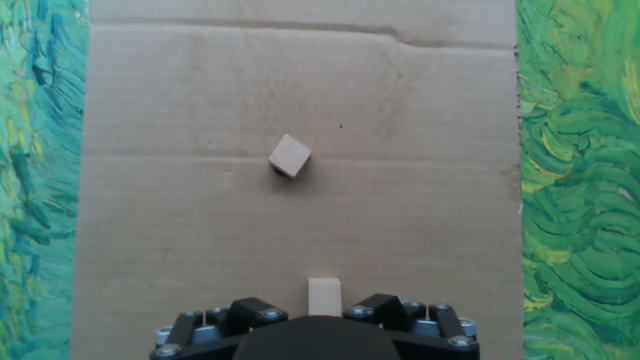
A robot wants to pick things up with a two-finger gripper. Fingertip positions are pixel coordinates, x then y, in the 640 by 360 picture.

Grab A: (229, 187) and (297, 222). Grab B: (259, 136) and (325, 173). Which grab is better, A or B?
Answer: B

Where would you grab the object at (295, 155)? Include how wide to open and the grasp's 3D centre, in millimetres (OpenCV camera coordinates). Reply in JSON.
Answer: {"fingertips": [[263, 139], [317, 176]], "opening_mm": 42, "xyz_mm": [-21, -11, 289]}

